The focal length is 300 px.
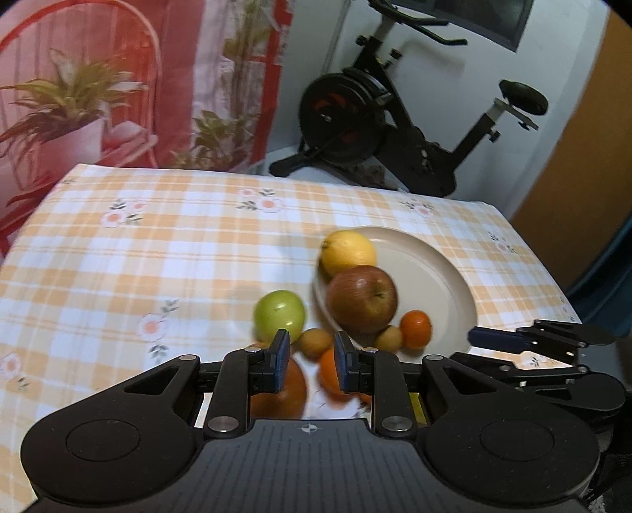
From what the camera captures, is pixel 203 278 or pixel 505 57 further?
pixel 505 57

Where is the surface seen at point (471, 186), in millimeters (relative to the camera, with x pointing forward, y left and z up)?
(1284, -814, 408)

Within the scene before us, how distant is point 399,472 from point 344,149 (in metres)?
1.440

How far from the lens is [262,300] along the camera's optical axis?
244 millimetres

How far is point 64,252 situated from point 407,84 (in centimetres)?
153.0

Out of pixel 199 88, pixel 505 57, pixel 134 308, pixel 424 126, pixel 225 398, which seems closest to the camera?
pixel 225 398

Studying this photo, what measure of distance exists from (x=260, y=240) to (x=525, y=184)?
53.54 inches

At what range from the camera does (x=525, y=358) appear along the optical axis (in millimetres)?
298

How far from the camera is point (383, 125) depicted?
117.1 centimetres

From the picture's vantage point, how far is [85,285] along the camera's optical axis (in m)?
0.244

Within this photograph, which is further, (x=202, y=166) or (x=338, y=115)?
(x=338, y=115)

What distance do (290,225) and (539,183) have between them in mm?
779

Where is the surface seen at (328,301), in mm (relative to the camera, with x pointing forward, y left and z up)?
(259, -16, -30)

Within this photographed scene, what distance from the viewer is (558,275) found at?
70.2cm

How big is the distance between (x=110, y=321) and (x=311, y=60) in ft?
5.039

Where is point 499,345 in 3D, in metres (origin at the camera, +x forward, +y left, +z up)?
(0.210, -0.164, -0.068)

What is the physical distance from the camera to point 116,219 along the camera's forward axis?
0.315m

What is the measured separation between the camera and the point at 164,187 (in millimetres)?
380

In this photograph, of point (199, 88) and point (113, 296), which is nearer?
point (113, 296)

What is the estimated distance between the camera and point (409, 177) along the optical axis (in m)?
1.230

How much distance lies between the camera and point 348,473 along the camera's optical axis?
1.76 inches

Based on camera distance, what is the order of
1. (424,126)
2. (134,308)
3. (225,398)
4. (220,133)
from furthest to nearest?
(424,126) > (220,133) > (134,308) > (225,398)

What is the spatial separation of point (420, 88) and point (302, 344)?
1.448 m
